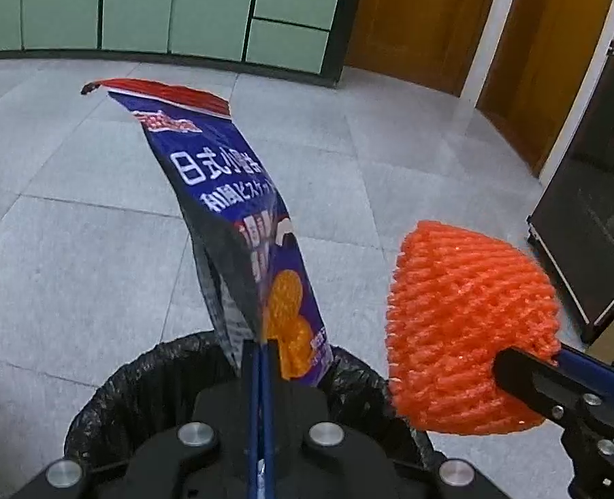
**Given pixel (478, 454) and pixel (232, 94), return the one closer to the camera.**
pixel (478, 454)

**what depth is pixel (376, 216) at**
1190 millimetres

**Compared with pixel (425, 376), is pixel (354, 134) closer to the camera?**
nope

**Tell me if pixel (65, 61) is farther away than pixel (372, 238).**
yep

